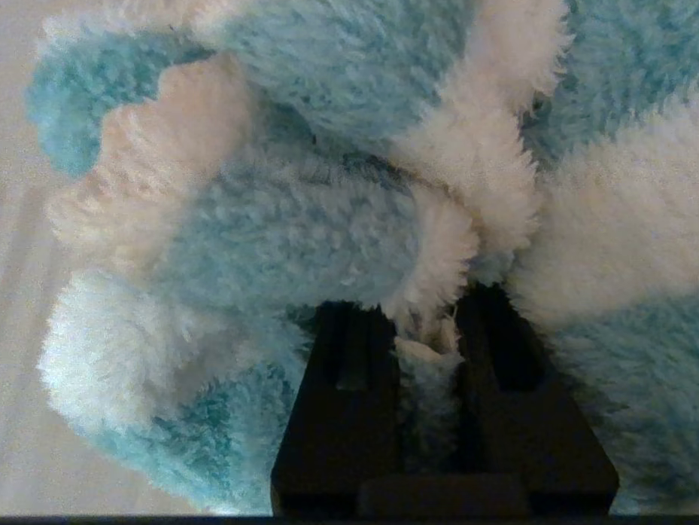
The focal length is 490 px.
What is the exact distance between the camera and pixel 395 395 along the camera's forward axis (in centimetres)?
8.2

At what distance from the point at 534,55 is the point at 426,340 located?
5.7 cm

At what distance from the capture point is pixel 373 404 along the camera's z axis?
7.7cm

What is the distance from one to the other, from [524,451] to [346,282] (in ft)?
0.136

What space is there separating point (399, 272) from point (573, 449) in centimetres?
4.1

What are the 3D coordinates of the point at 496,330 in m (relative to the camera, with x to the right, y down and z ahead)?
(0.029, 0.013, 0.093)

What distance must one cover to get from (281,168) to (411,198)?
0.024 m

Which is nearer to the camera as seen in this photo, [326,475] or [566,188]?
[326,475]

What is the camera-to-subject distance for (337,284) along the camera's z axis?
3.56 inches

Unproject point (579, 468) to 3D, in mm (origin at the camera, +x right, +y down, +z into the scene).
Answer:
(31, 28, 64)

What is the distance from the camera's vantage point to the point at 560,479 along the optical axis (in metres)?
0.063

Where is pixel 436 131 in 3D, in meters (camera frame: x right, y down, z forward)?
(0.016, -0.023, 0.085)

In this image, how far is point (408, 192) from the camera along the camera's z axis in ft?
0.294

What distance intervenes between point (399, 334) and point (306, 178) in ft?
0.114

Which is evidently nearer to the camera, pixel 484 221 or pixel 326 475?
pixel 326 475

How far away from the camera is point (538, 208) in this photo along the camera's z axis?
0.091 meters

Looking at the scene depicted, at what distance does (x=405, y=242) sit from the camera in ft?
0.294

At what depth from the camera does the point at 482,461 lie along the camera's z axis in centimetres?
7.1

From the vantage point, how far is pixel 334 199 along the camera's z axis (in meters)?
0.086

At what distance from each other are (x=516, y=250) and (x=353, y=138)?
3.9 centimetres
